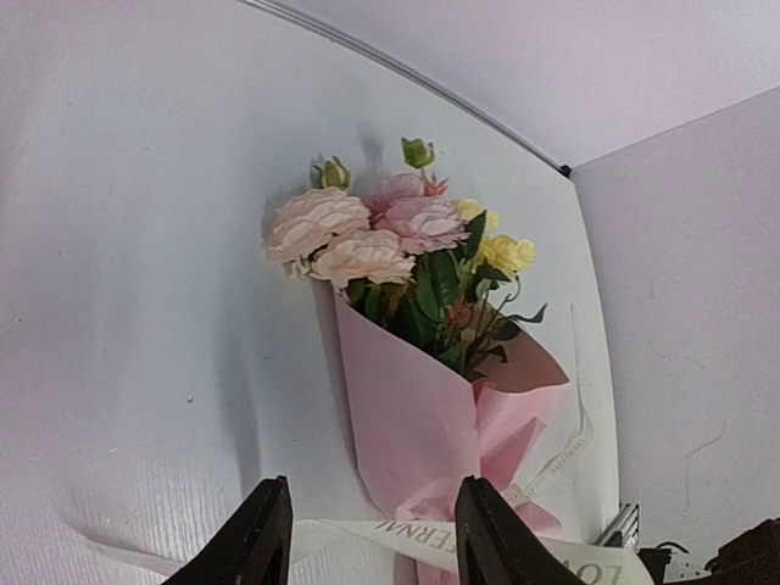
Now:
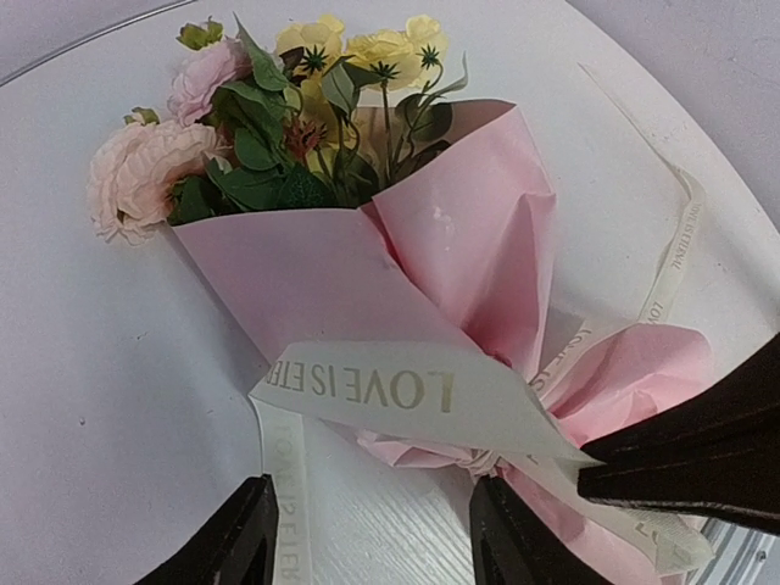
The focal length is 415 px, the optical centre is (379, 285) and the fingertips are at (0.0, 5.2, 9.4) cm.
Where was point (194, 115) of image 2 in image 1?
[412, 247]
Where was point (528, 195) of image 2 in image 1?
[537, 418]
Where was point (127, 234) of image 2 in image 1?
[292, 268]
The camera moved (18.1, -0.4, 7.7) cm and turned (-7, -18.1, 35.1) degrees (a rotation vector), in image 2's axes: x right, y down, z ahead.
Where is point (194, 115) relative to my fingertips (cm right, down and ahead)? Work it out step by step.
Same point in image 1: (412, 247)
Lens distortion: too large to triangulate
Estimated depth ≈ 19.9 cm
Right of the camera ≈ -10.1 cm
Down from the camera ≈ -9.3 cm
Offset = (right, down, depth) − fingertips = (-10.1, -9.3, 19.9) − (0.0, 5.2, 9.4) = (-10.1, -14.5, 10.5) cm
Between the fingers? no
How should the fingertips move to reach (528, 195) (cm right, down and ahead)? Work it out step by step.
Same point in image 1: (537, 418)
Lens distortion: too large to triangulate
Estimated depth ≈ 19.0 cm
Right of the camera ≈ 7.2 cm
Down from the camera ≈ -4.3 cm
Offset = (right, down, depth) − fingertips = (7.2, -4.3, 19.0) − (0.0, 5.2, 9.4) = (7.2, -9.5, 9.6) cm
Between the fingers? no
